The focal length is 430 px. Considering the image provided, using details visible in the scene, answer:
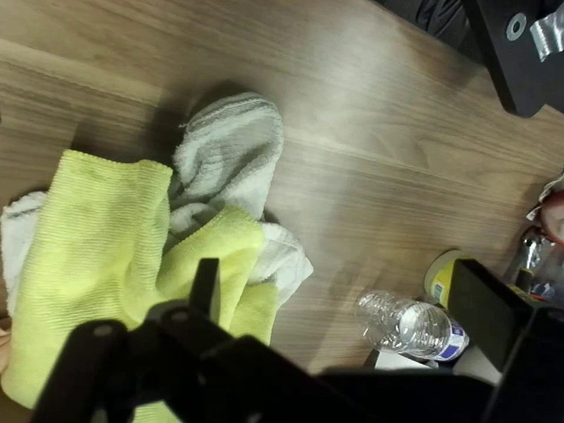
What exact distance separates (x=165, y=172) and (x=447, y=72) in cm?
29.1

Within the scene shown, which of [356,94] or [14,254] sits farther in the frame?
[356,94]

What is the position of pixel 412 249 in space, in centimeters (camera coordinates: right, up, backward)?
(14.8, -4.4, -49.9)

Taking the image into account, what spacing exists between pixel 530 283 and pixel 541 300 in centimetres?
6.8

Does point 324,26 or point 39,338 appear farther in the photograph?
point 324,26

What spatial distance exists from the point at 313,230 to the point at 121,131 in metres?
0.20

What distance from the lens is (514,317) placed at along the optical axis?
128 millimetres

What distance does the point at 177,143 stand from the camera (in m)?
0.30

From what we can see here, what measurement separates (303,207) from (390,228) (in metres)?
0.12

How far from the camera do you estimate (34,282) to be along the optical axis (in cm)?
23.2

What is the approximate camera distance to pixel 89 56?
0.801ft

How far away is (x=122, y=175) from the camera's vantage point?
24.8cm

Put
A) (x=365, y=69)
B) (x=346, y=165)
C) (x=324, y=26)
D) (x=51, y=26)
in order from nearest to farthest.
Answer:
(x=51, y=26) → (x=324, y=26) → (x=365, y=69) → (x=346, y=165)

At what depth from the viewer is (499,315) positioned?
5.22 inches

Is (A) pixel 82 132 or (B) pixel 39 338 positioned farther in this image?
(A) pixel 82 132

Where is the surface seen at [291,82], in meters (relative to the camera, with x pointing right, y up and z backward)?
(0.006, 0.096, -0.322)

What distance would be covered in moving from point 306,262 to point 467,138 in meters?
0.21

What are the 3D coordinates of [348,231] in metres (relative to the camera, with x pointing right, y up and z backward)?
(0.065, -0.020, -0.432)

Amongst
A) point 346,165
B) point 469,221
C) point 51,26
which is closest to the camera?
point 51,26

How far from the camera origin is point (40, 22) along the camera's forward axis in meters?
0.23

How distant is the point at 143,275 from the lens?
24.7 cm

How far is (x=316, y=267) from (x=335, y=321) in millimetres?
92

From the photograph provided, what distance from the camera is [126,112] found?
0.27m
